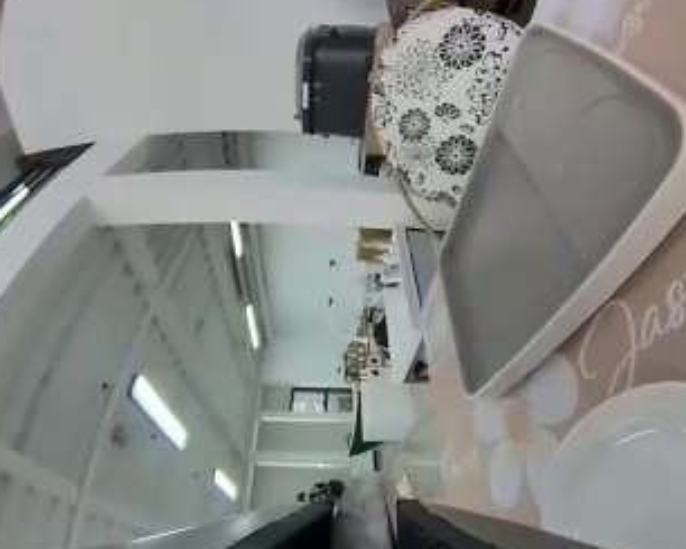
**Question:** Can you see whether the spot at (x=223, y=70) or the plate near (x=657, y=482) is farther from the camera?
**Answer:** The spot at (x=223, y=70) is the more distant one.

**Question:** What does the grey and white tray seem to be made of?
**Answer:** It looks like it is made of smooth plastic.

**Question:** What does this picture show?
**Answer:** It shows a sideways view of a tabletop holding a shallow tray, a white dish and a round item with a black floral pattern, inside a large room with bright strip lights.

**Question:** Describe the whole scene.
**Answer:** The view is turned on its side and shows a table with a patterned, light-coloured covering and a few items on it. Behind it is a large, bright indoor space with white walls, long ceiling lights and cluttered work surfaces. Parts of a dark gripper can be seen at the bottom edge.

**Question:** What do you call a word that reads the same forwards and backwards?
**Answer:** It is called a palindrome.

